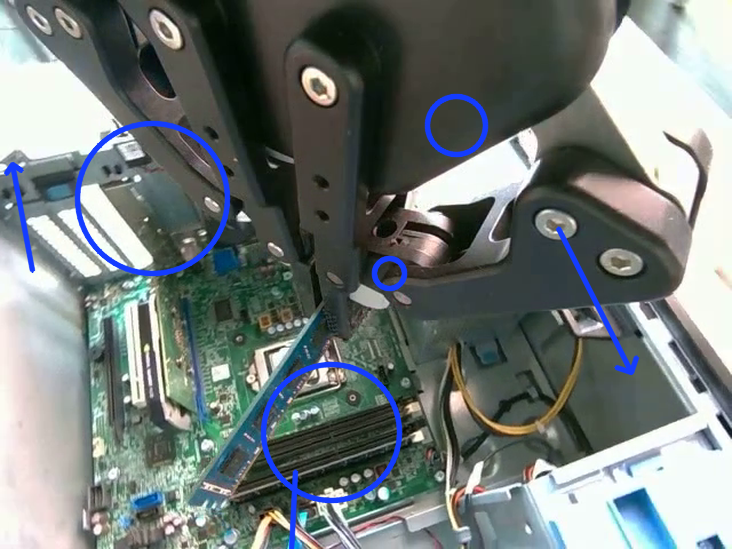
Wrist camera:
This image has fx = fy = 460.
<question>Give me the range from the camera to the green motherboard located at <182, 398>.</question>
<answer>approximately 30 cm</answer>
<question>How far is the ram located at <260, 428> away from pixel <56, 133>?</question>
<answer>approximately 25 cm</answer>
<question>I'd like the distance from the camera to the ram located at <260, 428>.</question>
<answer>approximately 15 cm</answer>
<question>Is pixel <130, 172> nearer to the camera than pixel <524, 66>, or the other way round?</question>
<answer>pixel <524, 66></answer>
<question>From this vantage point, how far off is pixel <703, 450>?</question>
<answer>approximately 20 cm</answer>
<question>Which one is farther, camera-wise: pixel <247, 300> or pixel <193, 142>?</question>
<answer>pixel <247, 300></answer>
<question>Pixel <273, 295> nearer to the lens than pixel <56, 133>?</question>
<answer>no</answer>
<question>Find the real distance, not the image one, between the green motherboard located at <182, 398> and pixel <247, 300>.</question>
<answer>approximately 11 cm</answer>
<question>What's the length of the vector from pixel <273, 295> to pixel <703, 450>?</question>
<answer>approximately 31 cm</answer>
